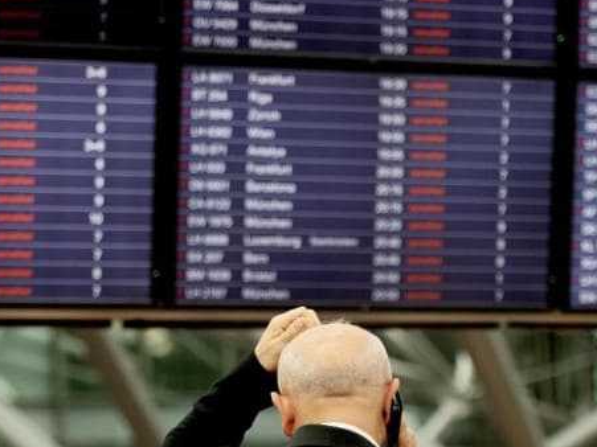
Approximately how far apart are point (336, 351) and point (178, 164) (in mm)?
3348

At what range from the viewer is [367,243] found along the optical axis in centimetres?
850

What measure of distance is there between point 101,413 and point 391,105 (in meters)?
35.8

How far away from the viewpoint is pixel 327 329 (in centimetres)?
511

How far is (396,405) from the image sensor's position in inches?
210

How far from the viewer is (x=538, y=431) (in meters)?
13.0

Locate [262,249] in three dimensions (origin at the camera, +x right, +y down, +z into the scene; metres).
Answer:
(-0.11, 0.08, 8.35)

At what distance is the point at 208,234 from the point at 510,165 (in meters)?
1.05

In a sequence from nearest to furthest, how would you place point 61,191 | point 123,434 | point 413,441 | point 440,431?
point 413,441 < point 61,191 < point 440,431 < point 123,434

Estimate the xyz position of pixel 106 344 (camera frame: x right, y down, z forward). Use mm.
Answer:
(-962, 607, 13574)

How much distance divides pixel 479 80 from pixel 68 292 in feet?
4.97

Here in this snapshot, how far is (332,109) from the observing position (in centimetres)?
846

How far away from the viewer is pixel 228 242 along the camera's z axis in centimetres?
834

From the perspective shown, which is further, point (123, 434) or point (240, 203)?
point (123, 434)

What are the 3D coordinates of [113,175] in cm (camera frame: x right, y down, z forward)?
(-56, -15, 820)

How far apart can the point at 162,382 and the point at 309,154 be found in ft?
114

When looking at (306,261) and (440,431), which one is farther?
(440,431)

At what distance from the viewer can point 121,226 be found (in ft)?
26.9

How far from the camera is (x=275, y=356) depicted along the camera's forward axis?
5.56 meters

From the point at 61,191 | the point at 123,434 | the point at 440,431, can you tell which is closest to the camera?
the point at 61,191

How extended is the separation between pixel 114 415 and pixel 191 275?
36.1 m

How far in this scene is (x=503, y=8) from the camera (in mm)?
8663

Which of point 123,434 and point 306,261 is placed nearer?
point 306,261
